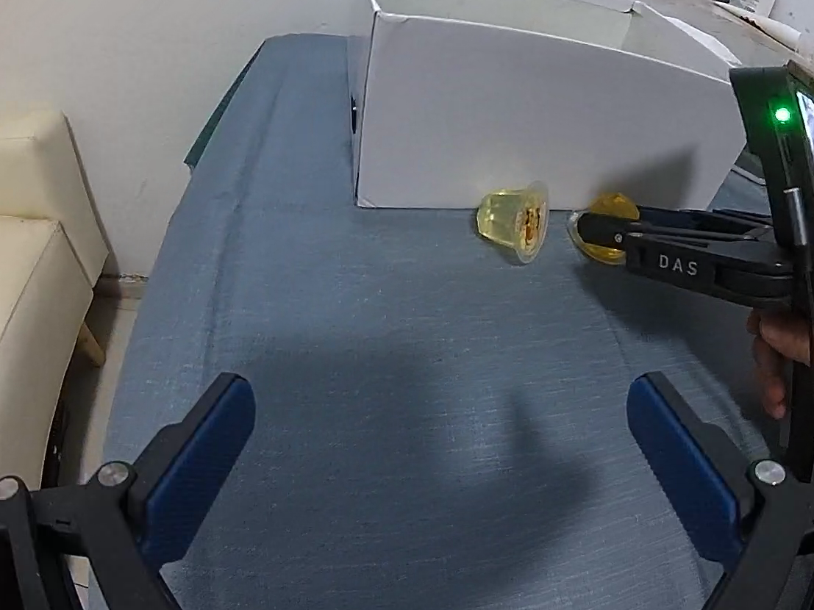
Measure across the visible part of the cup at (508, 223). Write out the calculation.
Physical span ≈ 4.0 cm
Opposite edges: (476, 223), (546, 223)
Span in the image = 546 − 476 = 70 px
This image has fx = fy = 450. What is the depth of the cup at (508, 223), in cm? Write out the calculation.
Distance = focal length × physical span ÷ span in the image = 450 × 4.0 ÷ 70 = 25.7 cm
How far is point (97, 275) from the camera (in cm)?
66.5
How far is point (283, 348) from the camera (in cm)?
19.3
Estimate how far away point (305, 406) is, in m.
0.176
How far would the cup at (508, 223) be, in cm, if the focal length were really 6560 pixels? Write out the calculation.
Distance = focal length × physical span ÷ span in the image = 6560 × 4.0 ÷ 70 = 374.9 cm
